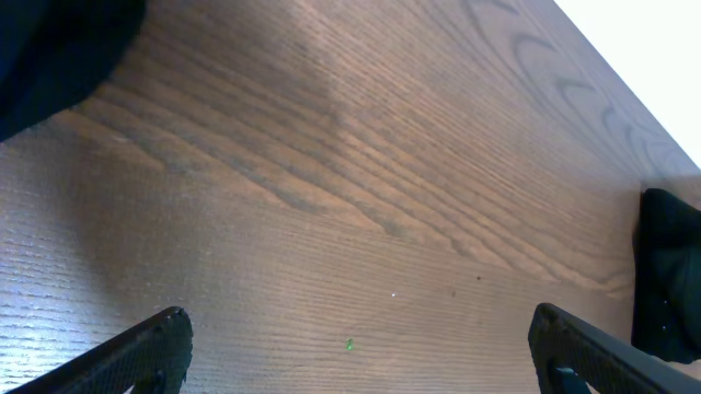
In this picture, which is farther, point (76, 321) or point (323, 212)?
point (323, 212)

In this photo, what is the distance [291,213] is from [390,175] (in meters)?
0.092

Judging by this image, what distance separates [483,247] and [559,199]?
16.4cm

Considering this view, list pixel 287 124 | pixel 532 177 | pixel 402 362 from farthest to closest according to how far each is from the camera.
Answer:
pixel 532 177
pixel 402 362
pixel 287 124

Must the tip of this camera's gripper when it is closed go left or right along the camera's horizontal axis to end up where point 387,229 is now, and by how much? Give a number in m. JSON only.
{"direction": "right", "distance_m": 0.028}

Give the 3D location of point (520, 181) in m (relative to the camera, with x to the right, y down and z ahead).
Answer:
(0.187, -0.018, 0.397)

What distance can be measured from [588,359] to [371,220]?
21.1 centimetres

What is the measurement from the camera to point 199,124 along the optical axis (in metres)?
0.206

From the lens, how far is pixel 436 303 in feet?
1.030

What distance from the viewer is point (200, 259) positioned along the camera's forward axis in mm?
205

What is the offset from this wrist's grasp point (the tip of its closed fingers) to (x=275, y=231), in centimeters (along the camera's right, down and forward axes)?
(-5.0, -1.2, 13.6)

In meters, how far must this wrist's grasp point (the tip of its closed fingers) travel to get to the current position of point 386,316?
0.197

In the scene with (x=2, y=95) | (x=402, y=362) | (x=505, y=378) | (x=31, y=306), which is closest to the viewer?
(x=2, y=95)

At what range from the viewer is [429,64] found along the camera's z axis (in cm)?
31.9

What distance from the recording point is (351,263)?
26.4cm

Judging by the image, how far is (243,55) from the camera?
0.223 metres

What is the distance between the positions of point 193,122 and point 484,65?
29.3cm

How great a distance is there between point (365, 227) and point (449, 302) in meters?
0.119

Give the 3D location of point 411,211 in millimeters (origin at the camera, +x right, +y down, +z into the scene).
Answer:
(49, 12, 300)

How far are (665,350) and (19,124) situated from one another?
0.804 m

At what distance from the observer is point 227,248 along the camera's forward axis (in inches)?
8.40

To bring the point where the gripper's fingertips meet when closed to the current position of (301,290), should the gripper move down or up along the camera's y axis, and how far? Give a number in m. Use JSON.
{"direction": "down", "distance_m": 0.029}

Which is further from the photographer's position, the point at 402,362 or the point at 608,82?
the point at 608,82

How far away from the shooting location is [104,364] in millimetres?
67

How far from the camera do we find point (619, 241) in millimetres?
549

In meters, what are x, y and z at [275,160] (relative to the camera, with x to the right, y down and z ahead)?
(-0.051, -0.024, 0.232)

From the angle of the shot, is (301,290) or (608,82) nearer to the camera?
(301,290)
